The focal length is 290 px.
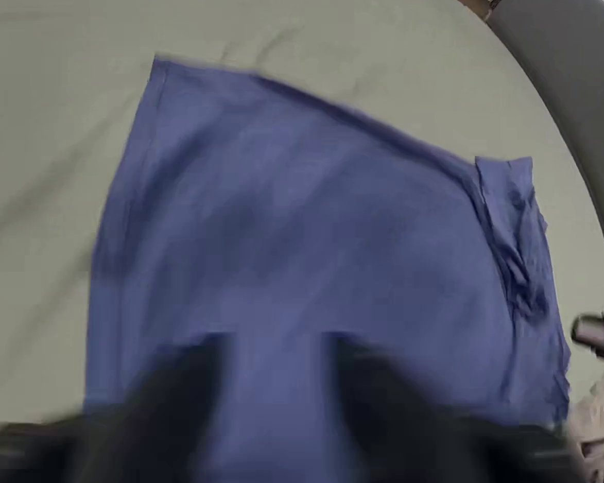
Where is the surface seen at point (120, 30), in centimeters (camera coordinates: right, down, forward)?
(-20.6, -23.9, 23.1)

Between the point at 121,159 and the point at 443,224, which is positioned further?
the point at 443,224

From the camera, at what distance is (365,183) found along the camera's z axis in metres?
0.282

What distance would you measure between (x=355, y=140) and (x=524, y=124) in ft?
1.962

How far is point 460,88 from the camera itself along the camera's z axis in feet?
1.518

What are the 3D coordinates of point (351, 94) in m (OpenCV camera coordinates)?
(0.064, -0.176, 0.322)

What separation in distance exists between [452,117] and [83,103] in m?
0.495

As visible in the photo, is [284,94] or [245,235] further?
[284,94]

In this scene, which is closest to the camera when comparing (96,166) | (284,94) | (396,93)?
(96,166)

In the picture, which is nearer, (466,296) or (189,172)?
(189,172)

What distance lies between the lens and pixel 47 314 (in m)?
0.144

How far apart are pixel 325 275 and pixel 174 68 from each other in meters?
0.247

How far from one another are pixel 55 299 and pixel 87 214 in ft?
0.220

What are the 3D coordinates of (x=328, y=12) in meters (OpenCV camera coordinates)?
(0.054, -0.375, 0.386)

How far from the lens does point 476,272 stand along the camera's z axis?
1.000 feet

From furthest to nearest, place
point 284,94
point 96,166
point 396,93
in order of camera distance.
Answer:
point 396,93, point 284,94, point 96,166

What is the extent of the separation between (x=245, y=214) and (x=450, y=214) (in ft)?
0.777

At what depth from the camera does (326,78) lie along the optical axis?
0.316m

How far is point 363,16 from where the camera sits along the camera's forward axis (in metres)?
0.427

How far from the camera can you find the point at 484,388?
0.259 m

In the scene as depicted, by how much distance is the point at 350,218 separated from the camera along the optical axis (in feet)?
0.857

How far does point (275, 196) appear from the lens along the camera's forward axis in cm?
23.9

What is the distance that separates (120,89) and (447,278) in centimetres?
37.4
